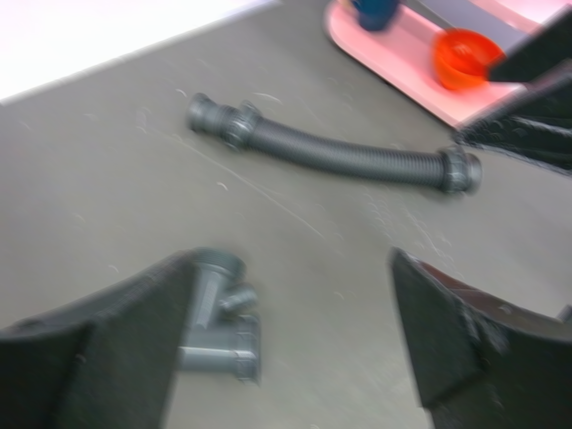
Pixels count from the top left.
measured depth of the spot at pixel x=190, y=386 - 36cm
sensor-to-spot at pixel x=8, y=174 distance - 45cm
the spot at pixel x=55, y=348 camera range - 6cm
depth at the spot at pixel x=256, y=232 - 45cm
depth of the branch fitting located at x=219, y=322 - 35cm
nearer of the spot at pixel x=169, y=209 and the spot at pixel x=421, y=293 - The spot at pixel x=421, y=293
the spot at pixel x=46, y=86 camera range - 53cm
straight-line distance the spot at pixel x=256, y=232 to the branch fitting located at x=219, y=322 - 13cm
